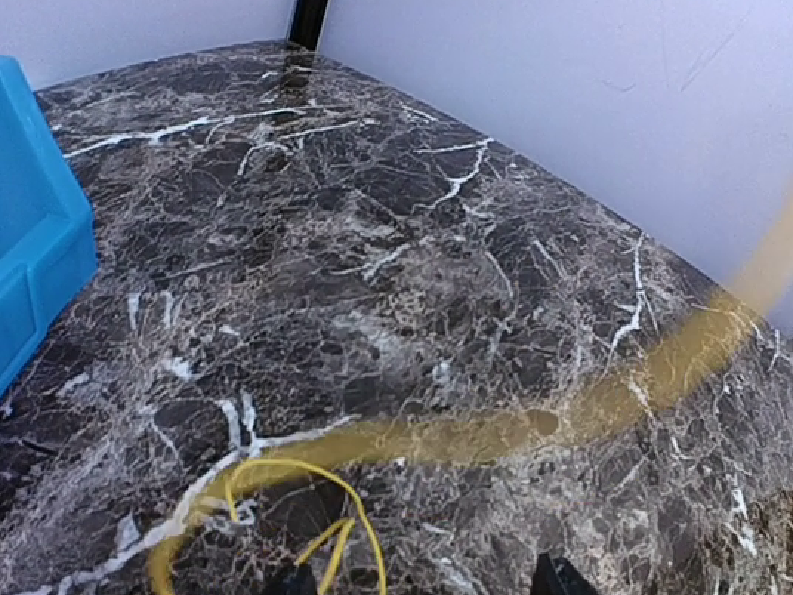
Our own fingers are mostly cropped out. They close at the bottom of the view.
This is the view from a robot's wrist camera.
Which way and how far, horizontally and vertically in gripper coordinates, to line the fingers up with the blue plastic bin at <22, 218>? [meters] left 0.160 m, up 0.059 m
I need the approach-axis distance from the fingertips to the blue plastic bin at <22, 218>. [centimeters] ~9.9 cm
